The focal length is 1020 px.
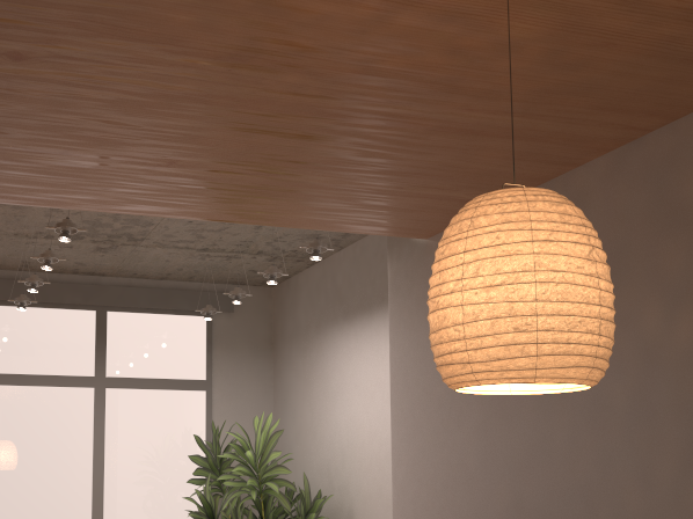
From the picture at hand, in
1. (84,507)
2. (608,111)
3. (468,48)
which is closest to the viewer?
(468,48)

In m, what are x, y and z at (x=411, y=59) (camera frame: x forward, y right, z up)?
(3.10, 0.19, 0.59)

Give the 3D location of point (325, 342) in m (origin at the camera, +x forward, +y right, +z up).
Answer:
(8.38, -0.18, -0.68)

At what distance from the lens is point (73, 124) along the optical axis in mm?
3550

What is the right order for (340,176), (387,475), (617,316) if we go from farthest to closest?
1. (387,475)
2. (340,176)
3. (617,316)

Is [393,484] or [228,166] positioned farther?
[393,484]

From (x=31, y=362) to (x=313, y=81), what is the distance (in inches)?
243

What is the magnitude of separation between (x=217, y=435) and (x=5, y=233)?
2.48 m

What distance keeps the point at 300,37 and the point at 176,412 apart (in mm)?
6587

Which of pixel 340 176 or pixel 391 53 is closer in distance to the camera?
pixel 391 53

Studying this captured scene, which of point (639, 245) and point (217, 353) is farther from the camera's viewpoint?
point (217, 353)

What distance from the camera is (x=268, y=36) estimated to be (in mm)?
2914

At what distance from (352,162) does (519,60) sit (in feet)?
3.46

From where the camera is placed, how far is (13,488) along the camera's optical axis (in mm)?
8360

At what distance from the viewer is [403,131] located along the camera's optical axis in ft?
12.2

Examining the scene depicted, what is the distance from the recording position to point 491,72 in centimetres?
322

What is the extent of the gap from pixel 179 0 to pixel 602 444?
2.28 m

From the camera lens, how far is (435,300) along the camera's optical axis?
2.30 metres

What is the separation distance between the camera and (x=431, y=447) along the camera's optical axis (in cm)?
509

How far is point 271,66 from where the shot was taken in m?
3.12

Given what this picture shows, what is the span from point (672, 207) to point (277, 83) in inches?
56.9

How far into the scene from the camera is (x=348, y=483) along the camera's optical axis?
7.74 meters

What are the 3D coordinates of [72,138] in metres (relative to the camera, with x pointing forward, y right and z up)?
(3.69, -0.99, 0.44)
